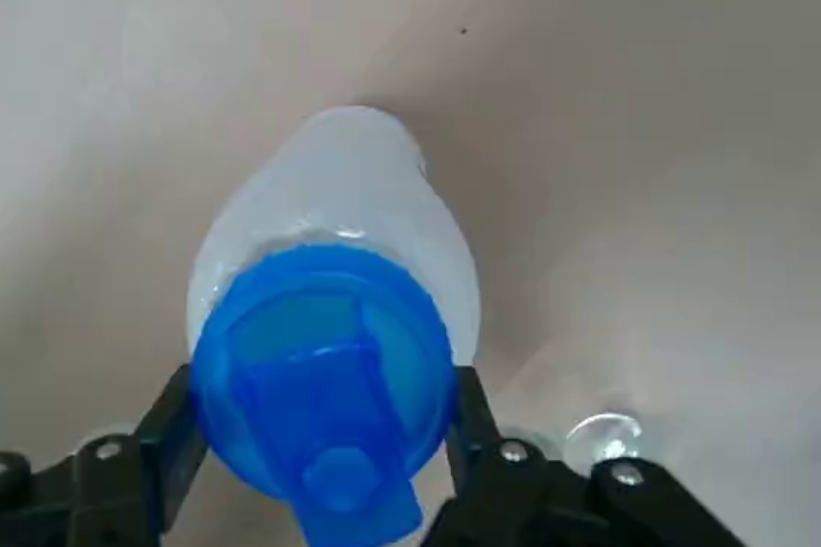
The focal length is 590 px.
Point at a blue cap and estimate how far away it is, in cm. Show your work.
Pixel: (323, 371)
Edge pixels: (231, 286), (419, 467)
Size in pixels = sqrt((419 - 231)^2 + (467 - 286)^2) = 261 px
Physical size ≈ 5.8 cm
Depth = focal length * physical size / size in pixels = 590 * 5.8 / 261 = 13.1 cm
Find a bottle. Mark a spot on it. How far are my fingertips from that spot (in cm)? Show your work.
Where the fingertips would meet: at (330, 389), depth ≈ 15.6 cm
Bottle: at (334, 310), depth ≈ 13.0 cm
Ahead = object depth - fingertip depth = 13.0 - 15.6 = -2.6 cm
Right of the fingertips ≈ 0.2 cm
Down from the fingertips ≈ -2.6 cm
Distance = sqrt(ahead^2 + right^2 + down^2) = sqrt((-2.6)^2 + 0.2^2 + (-2.6)^2) = 3.7 cm
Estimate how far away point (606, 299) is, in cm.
40.1
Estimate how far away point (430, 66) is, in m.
0.37
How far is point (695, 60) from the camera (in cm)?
36.3
